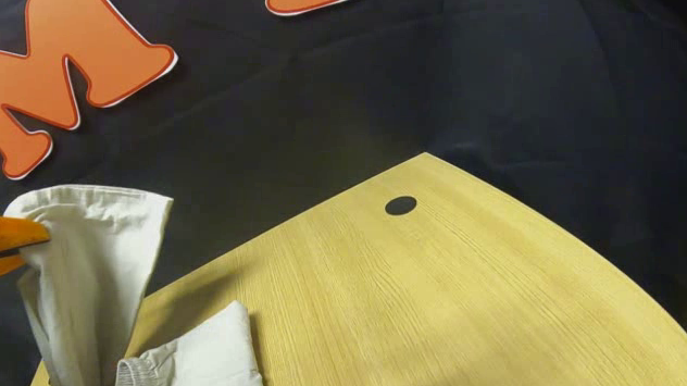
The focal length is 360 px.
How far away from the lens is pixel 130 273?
0.36 metres

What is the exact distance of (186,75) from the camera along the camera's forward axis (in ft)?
1.56

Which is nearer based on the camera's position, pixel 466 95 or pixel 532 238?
pixel 532 238

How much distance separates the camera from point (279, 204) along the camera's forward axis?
667 millimetres

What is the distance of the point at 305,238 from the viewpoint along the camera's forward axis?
613 millimetres

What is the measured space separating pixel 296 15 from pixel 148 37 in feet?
0.73

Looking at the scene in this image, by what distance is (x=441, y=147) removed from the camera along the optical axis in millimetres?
727

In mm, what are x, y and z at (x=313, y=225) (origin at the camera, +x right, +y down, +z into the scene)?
(-55, 68, 643)

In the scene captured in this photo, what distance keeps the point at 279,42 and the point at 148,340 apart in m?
0.63

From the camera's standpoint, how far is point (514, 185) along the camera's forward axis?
0.69 m

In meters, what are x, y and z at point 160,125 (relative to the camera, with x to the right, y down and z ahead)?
(-0.281, -0.138, 0.499)

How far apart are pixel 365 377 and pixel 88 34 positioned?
639 millimetres

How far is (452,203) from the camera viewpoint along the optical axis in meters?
0.55

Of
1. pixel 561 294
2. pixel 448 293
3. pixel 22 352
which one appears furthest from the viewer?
pixel 22 352

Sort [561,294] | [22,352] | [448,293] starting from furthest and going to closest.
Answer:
[22,352], [448,293], [561,294]

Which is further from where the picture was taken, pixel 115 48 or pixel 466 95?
pixel 466 95

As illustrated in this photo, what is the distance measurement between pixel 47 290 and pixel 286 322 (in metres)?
0.31

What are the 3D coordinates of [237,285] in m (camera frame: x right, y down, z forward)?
(-0.182, 0.180, 0.562)

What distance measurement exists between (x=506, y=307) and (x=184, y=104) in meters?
0.54

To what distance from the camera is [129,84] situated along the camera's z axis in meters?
0.44

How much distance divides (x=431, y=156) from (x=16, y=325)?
1.12 m

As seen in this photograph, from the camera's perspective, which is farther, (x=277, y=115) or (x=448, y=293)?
(x=277, y=115)

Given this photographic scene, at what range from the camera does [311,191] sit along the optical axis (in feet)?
2.23
